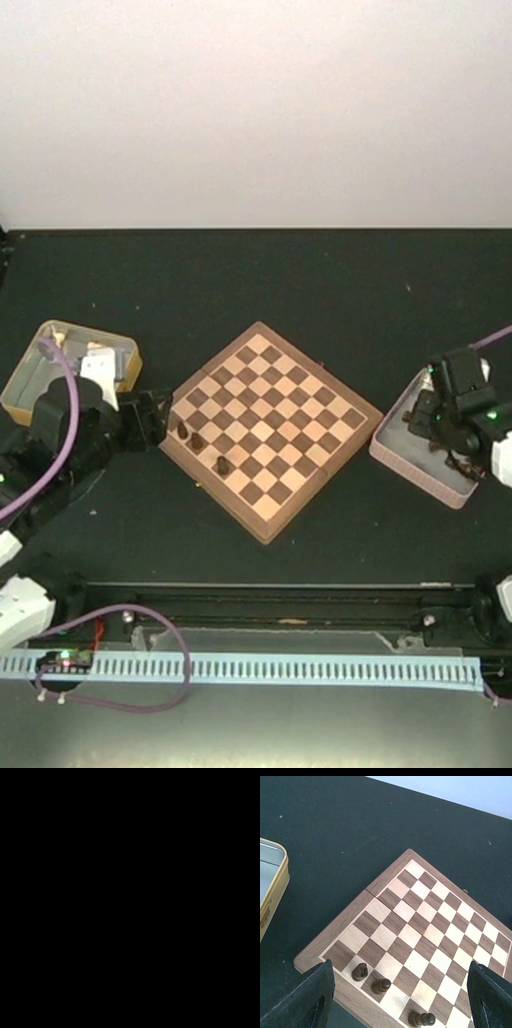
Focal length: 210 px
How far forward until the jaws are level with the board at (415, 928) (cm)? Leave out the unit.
20
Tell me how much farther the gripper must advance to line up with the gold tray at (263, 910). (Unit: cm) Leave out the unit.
14
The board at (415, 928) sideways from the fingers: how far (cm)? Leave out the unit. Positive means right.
2
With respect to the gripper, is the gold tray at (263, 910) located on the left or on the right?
left
